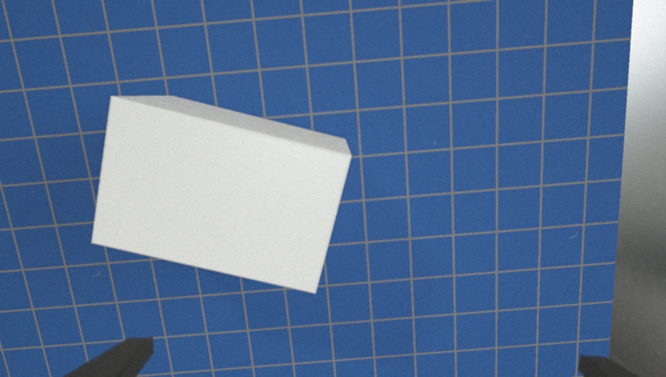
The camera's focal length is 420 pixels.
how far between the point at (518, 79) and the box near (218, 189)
5.4 inches

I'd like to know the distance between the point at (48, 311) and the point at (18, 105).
3.9 inches

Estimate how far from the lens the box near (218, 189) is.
5.5 inches

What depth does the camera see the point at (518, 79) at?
7.3 inches

